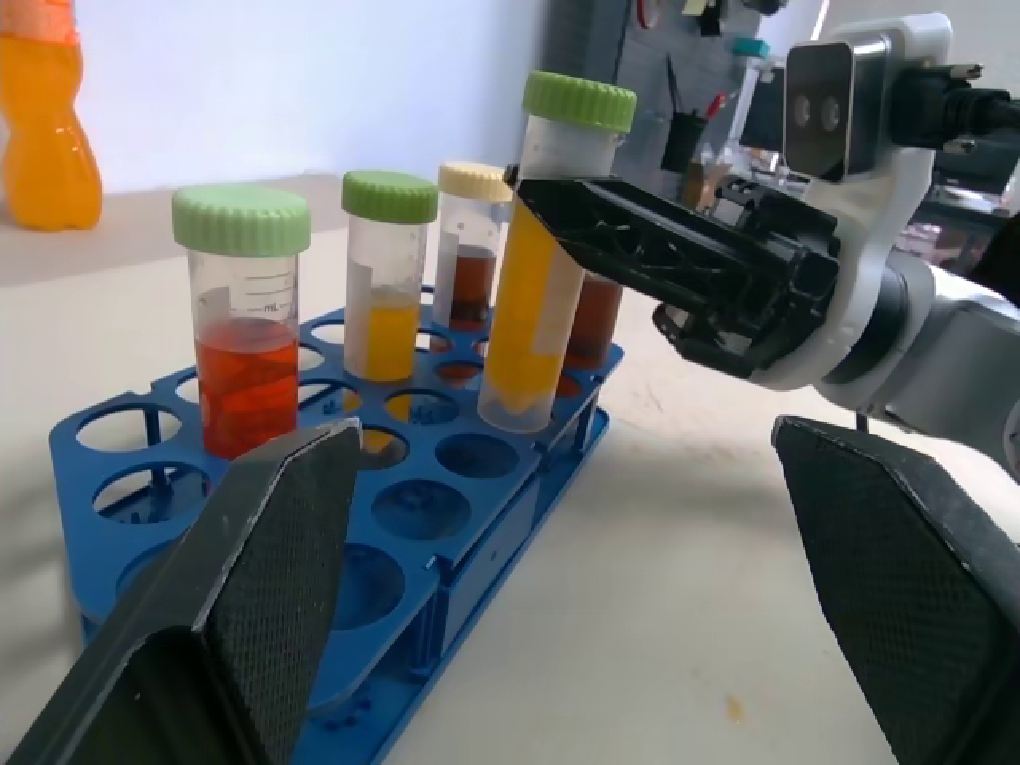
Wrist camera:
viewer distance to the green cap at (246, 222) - 16 centimetres
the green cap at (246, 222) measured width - 3 centimetres
